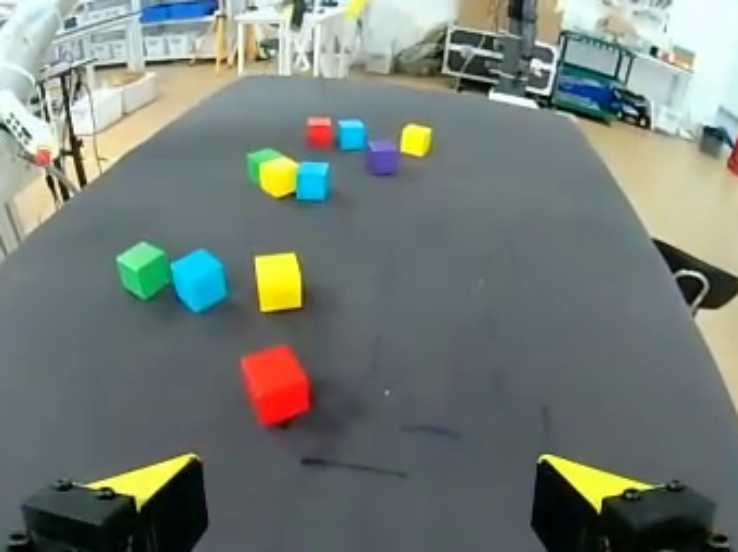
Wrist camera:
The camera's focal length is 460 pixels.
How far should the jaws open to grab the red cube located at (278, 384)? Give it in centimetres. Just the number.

3.3

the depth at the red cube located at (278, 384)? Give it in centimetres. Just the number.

24.4

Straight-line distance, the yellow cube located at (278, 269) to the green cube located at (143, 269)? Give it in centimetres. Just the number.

10.5

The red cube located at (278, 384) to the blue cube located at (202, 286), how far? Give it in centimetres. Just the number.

11.3

